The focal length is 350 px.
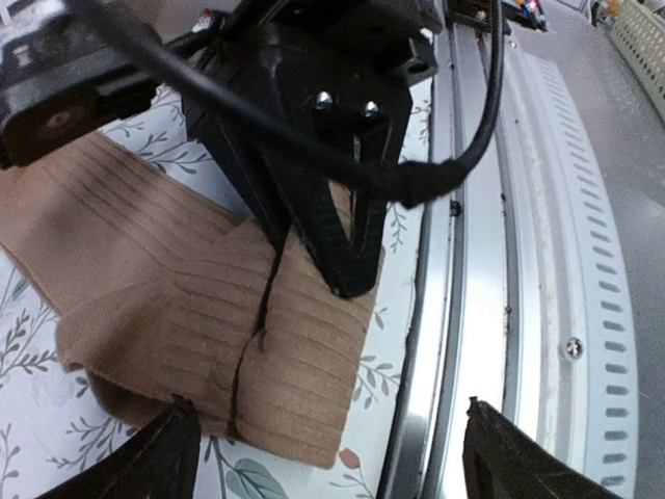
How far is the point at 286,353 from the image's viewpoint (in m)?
0.098

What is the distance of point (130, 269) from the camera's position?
0.130 meters

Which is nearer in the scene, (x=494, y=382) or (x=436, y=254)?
(x=494, y=382)

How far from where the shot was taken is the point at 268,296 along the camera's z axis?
0.384 feet

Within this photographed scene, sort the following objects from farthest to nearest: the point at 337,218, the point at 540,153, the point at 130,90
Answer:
the point at 540,153
the point at 337,218
the point at 130,90

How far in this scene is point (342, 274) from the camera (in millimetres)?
110

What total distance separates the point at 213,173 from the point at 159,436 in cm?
12.3

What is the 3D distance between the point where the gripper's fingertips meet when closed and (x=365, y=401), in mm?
28

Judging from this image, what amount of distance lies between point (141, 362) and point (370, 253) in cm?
8.6

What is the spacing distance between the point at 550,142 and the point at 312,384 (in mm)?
215

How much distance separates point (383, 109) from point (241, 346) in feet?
0.309

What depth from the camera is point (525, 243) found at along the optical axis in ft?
0.518

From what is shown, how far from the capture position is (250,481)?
0.329 feet

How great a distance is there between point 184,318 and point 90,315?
0.035m

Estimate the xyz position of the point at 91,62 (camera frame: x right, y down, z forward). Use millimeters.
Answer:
(-55, -42, 62)

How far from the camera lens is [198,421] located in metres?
0.095

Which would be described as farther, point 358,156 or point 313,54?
point 358,156

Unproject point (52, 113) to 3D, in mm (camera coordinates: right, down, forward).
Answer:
(-68, -32, 65)

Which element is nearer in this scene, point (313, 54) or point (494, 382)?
point (313, 54)

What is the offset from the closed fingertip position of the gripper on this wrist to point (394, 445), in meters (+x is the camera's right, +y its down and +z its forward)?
(0.023, 0.020, 0.018)

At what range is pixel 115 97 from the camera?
0.078m

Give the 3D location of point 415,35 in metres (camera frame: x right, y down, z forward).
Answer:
(0.029, -0.070, 0.103)

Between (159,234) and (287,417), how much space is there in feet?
0.307

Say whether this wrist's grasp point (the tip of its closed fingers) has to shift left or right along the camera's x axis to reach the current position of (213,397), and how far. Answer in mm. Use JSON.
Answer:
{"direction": "left", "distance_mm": 37}

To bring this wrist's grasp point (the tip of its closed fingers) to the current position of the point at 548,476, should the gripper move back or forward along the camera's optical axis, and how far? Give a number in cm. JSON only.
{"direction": "back", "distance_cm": 4.2}

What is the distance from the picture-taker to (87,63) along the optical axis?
0.200 ft

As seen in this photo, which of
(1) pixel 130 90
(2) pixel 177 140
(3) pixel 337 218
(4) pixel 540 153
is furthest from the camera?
(4) pixel 540 153
